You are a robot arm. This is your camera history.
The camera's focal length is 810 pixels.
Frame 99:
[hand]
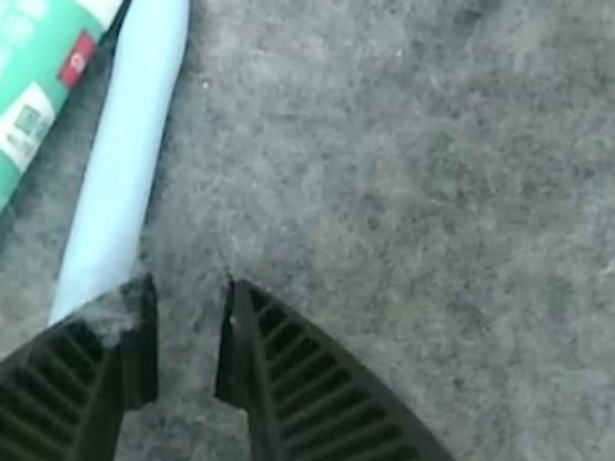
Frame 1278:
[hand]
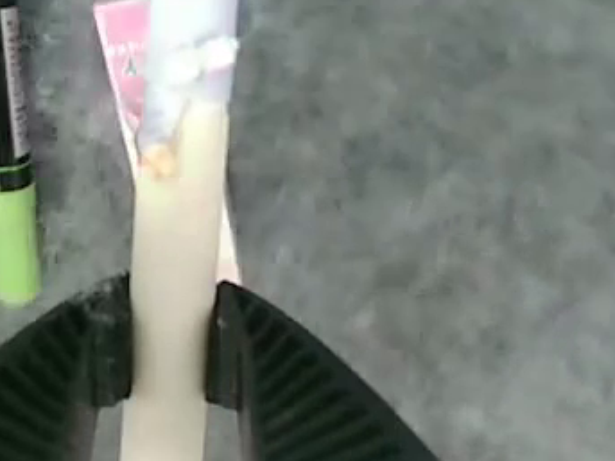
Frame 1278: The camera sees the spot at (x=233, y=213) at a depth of 0.17m.
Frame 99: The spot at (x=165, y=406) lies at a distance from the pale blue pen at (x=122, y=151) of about 0.04m.
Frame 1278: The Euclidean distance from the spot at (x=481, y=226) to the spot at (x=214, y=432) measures 0.08m.
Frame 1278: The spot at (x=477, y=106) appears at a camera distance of 0.16m.
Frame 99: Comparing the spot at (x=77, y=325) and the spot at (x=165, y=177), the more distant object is the spot at (x=165, y=177).
